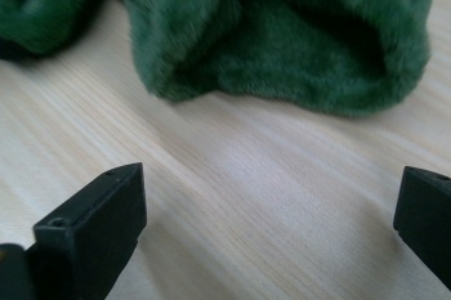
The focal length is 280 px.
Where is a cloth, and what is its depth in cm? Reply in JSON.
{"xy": [278, 53], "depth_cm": 12.9}
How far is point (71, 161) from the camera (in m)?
0.113
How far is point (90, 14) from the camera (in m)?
0.152
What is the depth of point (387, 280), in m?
0.094
